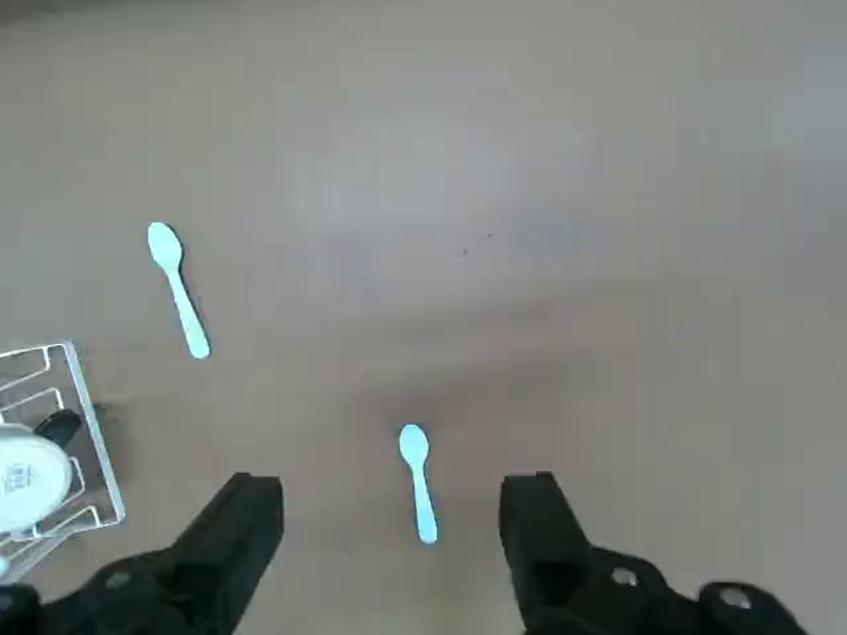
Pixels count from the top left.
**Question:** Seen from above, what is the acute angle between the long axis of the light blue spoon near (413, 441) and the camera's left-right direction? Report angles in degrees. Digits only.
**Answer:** 84

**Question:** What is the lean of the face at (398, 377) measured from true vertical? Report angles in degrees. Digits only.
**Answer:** 90

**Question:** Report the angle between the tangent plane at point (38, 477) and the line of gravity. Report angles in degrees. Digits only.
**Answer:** 51

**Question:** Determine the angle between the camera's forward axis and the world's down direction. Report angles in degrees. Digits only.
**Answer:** 9

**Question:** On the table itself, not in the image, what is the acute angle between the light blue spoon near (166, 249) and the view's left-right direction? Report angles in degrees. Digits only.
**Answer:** 73

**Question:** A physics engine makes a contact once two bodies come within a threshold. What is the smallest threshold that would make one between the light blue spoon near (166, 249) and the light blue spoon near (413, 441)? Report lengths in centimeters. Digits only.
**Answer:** 24.1

